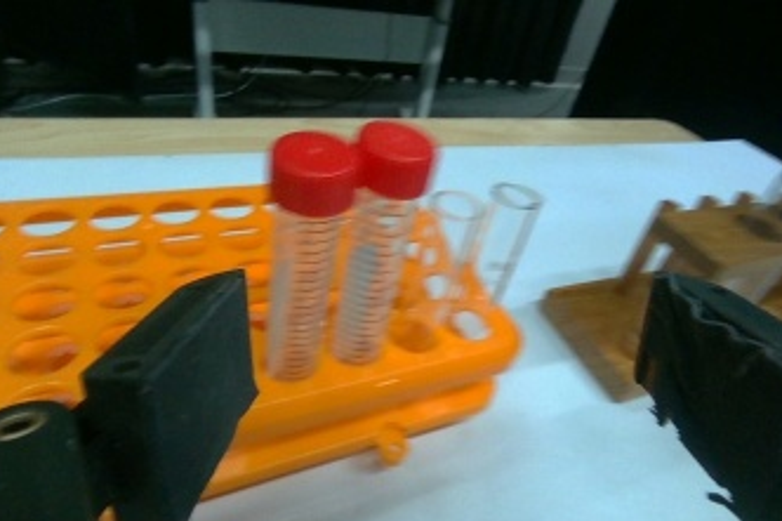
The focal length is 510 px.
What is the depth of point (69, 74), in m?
1.52
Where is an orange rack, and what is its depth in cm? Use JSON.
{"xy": [31, 277], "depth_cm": 17.0}
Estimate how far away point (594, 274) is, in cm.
32.0
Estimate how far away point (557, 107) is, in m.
2.41
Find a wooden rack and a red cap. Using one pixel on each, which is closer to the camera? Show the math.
Wooden rack: at (733, 241), depth ≈ 20.2 cm
Red cap: at (312, 159), depth ≈ 11.2 cm
Comparison: 11.2 < 20.2
Answer: red cap
